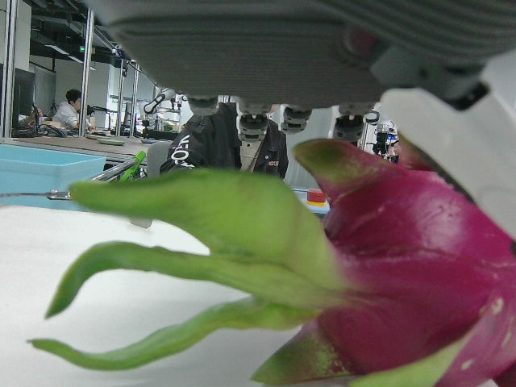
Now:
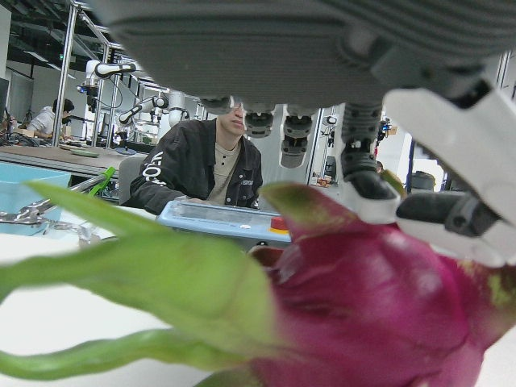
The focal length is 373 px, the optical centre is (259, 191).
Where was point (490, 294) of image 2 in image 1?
out of view
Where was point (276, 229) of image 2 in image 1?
[313, 202]
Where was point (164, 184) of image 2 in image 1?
[192, 166]
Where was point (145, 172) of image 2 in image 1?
[173, 156]
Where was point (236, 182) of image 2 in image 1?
[262, 163]
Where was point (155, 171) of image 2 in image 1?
[183, 154]
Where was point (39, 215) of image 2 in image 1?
hidden
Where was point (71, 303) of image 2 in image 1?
hidden
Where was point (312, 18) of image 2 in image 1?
on the gripper
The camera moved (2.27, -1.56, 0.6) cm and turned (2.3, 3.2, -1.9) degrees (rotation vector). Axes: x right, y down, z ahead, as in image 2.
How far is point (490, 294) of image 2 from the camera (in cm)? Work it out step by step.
Same point in image 1: out of view, so can't triangulate
Depth by eye ≈ 12.6 cm
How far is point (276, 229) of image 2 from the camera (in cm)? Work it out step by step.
Same point in image 1: (313, 202)
Lens distortion: small
Corrected for the turn = (313, 202) rotated by (-2.3, -3.2, 1.9) degrees = (291, 218)
Disparity in x = 291 - 276 = 15 px
Pixels from centre = 291 - 259 = 32 px
Depth = (focal length * move right - pixels from centre * move ahead) / disparity = (373 * 2.27 - 32 * 0.6) / 15 = (846.71 - 19.2) / 15 = 827.51 / 15 = 55.2 cm
